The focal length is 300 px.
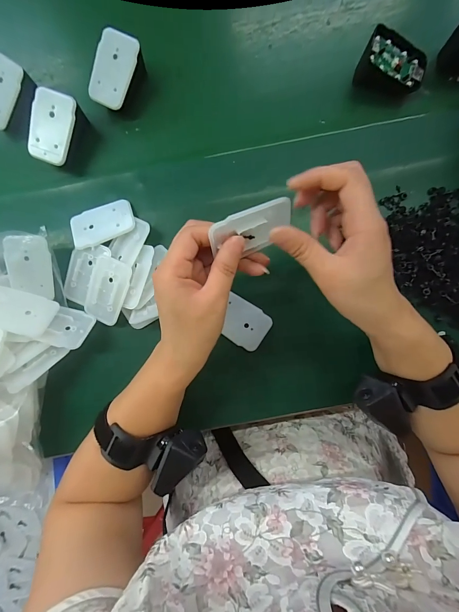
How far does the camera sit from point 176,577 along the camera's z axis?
0.660ft

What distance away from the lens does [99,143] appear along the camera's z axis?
34.8 centimetres

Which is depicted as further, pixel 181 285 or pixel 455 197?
pixel 455 197

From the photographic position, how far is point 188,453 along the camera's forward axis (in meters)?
0.255

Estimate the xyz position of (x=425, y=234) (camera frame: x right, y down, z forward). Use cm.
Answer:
(20.8, -7.6, 31.9)

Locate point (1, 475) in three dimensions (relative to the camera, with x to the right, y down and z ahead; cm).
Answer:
(-22.0, 16.3, 28.9)

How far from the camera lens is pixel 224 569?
0.207 meters

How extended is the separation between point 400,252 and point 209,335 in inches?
9.39

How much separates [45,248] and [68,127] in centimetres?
12.8

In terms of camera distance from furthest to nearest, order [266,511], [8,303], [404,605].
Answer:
[8,303] > [266,511] > [404,605]

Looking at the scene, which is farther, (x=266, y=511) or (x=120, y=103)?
(x=120, y=103)

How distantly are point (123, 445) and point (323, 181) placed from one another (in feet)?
0.862

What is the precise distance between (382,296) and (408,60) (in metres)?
0.280

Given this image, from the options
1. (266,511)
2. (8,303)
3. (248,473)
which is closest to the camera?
(266,511)

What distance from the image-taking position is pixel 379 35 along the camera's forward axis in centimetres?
30.3

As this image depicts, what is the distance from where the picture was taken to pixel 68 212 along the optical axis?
32.9 centimetres

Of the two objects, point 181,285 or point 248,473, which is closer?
point 181,285

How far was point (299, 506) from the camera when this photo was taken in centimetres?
23.8

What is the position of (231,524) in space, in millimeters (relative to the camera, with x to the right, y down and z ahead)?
(2, 169, 232)

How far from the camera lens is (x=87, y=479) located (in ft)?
0.884

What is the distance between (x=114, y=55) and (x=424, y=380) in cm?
42.9

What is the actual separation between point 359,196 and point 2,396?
1.197 feet

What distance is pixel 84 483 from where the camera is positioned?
0.268 meters
